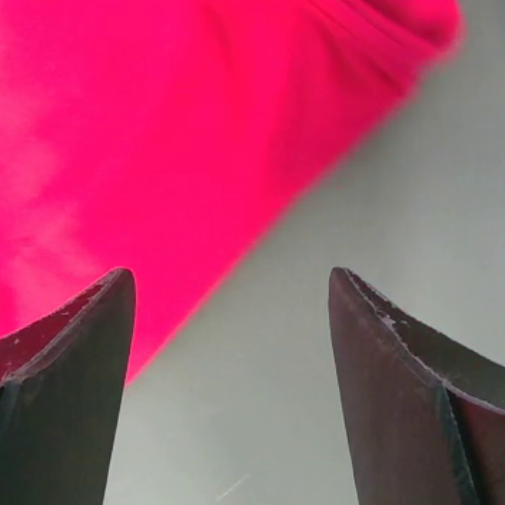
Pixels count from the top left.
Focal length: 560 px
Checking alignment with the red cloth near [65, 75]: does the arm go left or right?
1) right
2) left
2)
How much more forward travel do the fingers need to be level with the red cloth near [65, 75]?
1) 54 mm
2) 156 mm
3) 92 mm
3)
